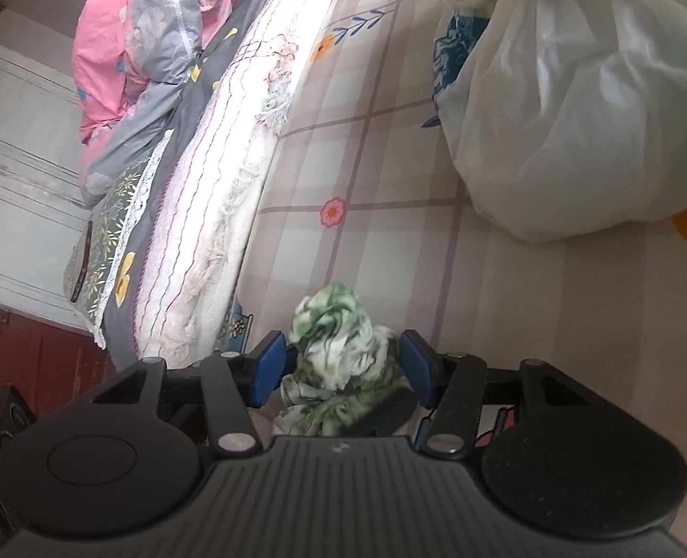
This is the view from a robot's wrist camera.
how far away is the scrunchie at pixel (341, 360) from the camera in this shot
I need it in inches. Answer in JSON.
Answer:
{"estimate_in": 4.9}
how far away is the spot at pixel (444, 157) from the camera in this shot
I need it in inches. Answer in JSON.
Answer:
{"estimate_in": 7.2}
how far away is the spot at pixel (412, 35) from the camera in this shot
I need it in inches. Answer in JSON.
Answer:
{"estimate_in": 9.0}
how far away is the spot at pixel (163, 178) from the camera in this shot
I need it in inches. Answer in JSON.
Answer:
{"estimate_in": 16.2}
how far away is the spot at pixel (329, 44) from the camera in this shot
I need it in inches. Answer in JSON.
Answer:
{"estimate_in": 11.7}
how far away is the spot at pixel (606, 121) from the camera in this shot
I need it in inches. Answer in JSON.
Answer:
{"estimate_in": 2.9}
